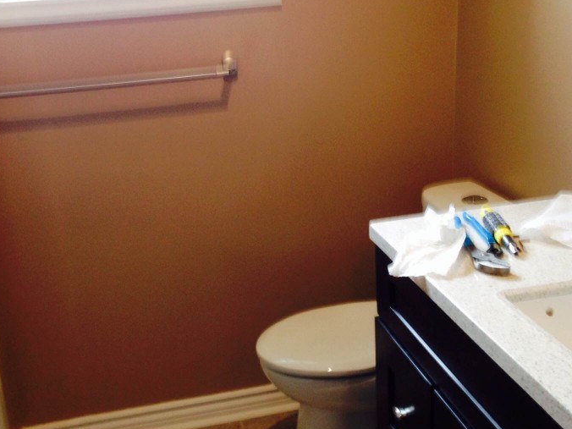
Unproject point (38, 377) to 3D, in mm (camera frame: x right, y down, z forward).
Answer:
(-727, 480, 2271)

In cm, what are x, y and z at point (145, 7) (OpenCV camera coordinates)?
(-36, -53, 200)

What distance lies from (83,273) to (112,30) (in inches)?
26.7

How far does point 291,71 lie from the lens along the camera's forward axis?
7.06 feet

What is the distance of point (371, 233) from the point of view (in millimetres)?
1490

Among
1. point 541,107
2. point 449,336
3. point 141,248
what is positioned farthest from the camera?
point 141,248

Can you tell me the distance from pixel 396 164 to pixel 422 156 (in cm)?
8

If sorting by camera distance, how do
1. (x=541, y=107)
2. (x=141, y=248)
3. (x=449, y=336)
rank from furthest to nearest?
(x=141, y=248), (x=541, y=107), (x=449, y=336)

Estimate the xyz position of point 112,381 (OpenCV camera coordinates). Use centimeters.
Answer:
(-52, 50, 233)

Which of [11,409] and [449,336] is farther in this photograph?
[11,409]

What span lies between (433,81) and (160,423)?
1308 millimetres

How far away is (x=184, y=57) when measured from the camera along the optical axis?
6.83ft

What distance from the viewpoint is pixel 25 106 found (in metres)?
2.02

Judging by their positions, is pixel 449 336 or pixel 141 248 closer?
pixel 449 336

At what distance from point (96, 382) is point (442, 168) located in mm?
1207

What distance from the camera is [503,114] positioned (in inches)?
79.7

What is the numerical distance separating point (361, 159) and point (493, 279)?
1.07 metres

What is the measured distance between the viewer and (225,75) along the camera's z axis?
2.09 metres

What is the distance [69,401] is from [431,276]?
1.45m

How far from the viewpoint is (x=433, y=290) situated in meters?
1.24

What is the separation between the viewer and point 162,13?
6.64 feet

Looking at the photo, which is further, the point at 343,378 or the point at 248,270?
the point at 248,270

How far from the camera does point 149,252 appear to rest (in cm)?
222
